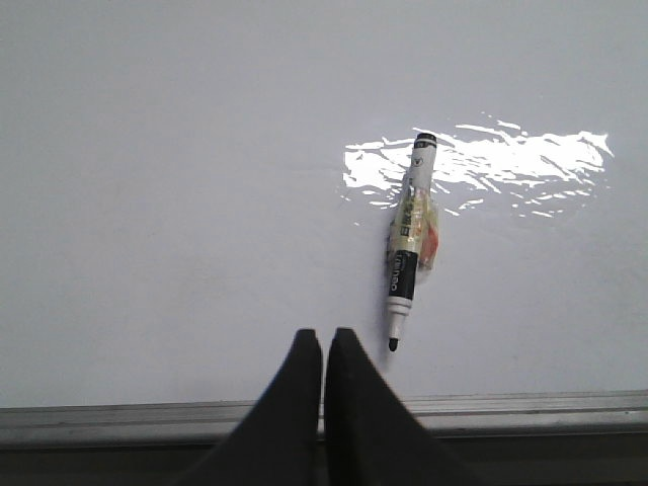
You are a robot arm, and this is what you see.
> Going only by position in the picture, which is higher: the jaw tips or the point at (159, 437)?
The jaw tips.
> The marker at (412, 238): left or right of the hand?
Right.
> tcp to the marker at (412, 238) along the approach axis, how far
176mm.
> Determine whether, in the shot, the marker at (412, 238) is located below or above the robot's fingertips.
Above.
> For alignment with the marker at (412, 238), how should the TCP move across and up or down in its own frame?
Right: 55mm, then down: 41mm.
